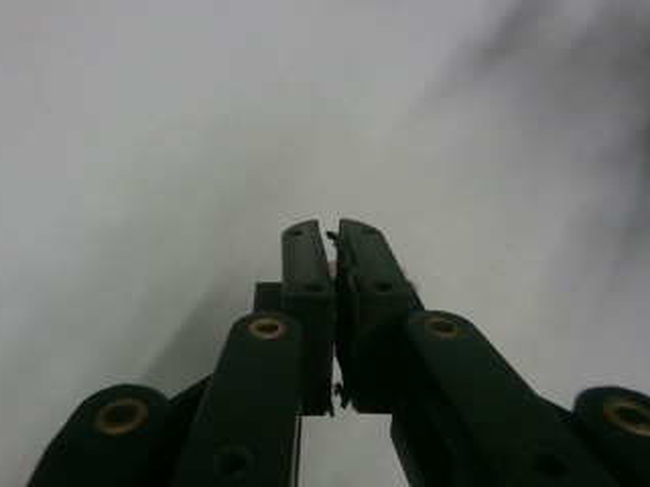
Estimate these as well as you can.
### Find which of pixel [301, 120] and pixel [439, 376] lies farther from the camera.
pixel [301, 120]

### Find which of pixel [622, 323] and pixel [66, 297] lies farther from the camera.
pixel [622, 323]

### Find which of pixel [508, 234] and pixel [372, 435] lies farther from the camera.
pixel [508, 234]

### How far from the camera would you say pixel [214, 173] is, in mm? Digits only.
169

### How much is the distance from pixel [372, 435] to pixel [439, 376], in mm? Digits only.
87

